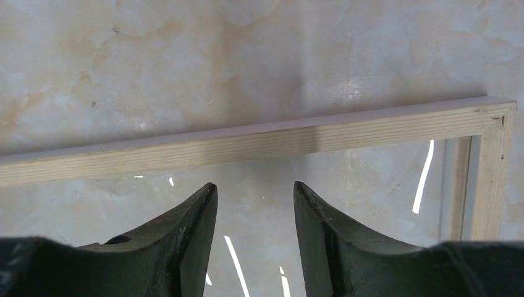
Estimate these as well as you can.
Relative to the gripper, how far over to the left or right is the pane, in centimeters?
left: 12.9 cm
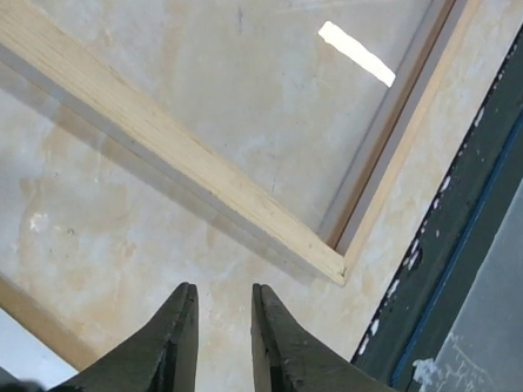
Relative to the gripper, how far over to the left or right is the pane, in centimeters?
left: 0.6 cm
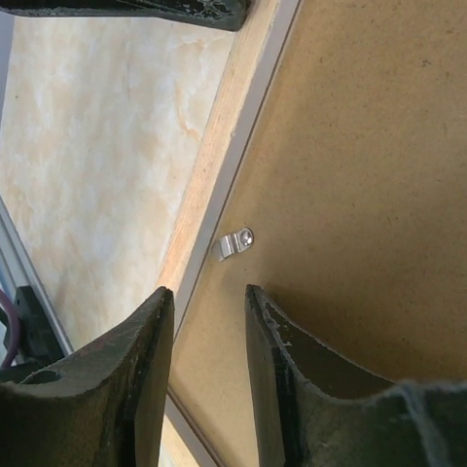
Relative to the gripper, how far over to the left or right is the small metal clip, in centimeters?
right: 0.9 cm
